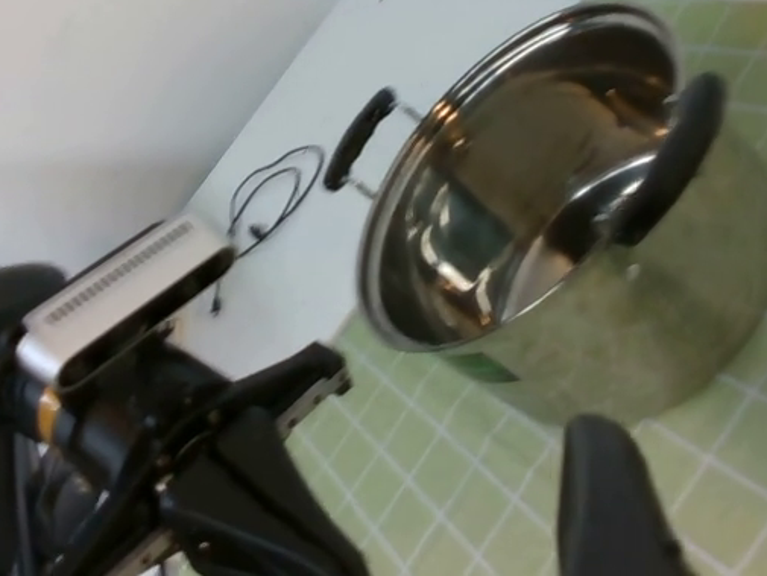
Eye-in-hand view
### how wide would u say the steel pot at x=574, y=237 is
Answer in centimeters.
23.0 cm

